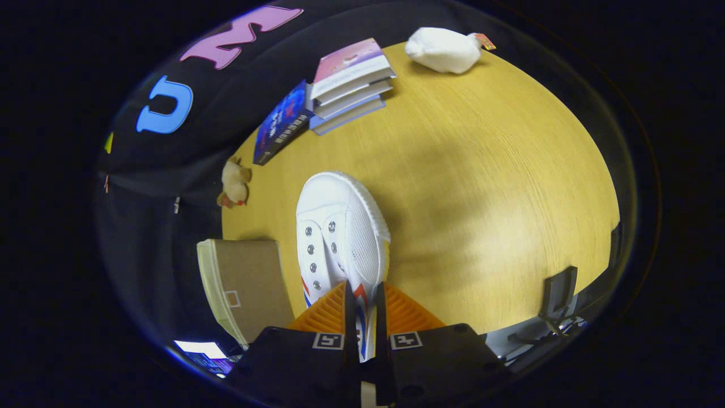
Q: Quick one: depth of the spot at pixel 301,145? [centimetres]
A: approx. 39.7 centimetres
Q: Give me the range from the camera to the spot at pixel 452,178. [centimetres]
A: approx. 22.3 centimetres
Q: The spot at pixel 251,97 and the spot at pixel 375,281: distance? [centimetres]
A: approx. 76.5 centimetres
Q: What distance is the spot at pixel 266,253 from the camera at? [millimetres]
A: approx. 355 millimetres
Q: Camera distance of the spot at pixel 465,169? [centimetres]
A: approx. 21.4 centimetres
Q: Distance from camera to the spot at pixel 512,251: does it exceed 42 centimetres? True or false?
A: false
